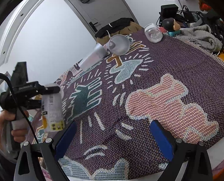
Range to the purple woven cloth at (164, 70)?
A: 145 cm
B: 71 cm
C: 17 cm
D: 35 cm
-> C
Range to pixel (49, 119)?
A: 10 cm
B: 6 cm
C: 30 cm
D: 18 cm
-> D
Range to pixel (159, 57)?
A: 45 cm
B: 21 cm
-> B
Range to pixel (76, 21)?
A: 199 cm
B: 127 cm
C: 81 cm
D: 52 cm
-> B
